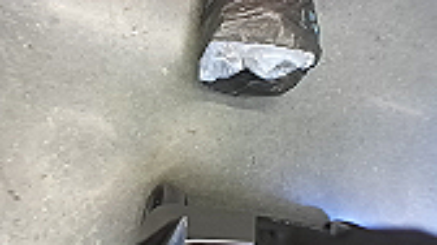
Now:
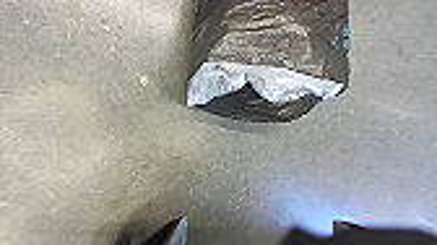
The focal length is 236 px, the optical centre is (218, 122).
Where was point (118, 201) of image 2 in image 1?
[149, 166]
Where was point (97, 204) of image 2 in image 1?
[134, 168]
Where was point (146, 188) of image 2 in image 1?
[171, 156]
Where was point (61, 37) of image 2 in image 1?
[104, 42]
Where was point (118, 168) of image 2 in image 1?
[148, 139]
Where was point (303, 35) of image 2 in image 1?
[276, 18]
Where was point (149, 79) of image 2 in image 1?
[168, 70]
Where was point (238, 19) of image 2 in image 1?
[230, 12]
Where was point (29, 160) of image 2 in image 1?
[85, 132]
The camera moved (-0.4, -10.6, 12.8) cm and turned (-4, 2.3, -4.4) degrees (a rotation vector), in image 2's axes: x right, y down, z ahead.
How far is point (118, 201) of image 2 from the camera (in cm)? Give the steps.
Match in image 1: (149, 166)
Lens distortion: small
With the camera's turn undone = (149, 166) rotated by (4, -2.3, 4.4) degrees = (137, 144)
Parallax in y = 144 - 201 = -57 px
Pixels from centre = 144 - 122 = 22 px
Depth = (focal length * move down - pixels from centre * move ahead) / parallax = (236 * (-10.6) - 22 * 12.8) / (-57) = (-2501.6 - 281.6) / (-57) = -2783.2 / (-57) = 48.8 cm
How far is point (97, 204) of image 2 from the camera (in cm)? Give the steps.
Match in image 1: (134, 168)
Lens distortion: small
With the camera's turn undone = (134, 168) rotated by (4, -2.3, 4.4) degrees = (121, 145)
Parallax in y = 145 - 204 = -59 px
Pixels from centre = 145 - 122 = 23 px
Depth = (focal length * move down - pixels from centre * move ahead) / parallax = (236 * (-10.6) - 23 * 12.8) / (-59) = (-2501.6 - 294.4) / (-59) = -2796 / (-59) = 47.4 cm
